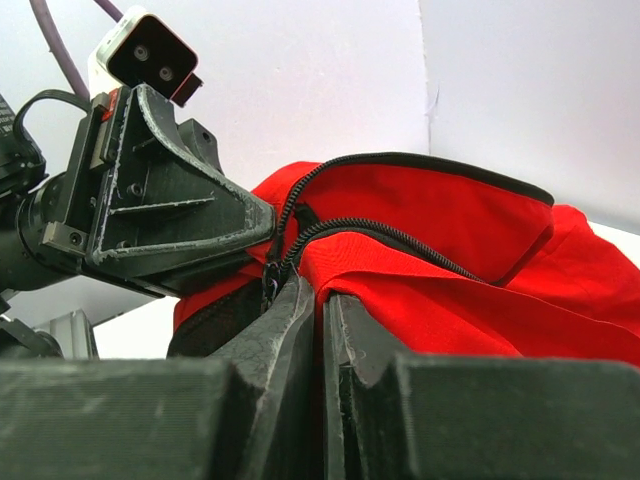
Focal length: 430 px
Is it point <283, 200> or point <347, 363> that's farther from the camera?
Point <283, 200>
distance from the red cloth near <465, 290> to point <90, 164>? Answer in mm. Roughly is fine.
~186 millimeters
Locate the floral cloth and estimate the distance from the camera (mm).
I don't see the floral cloth anywhere in the frame.
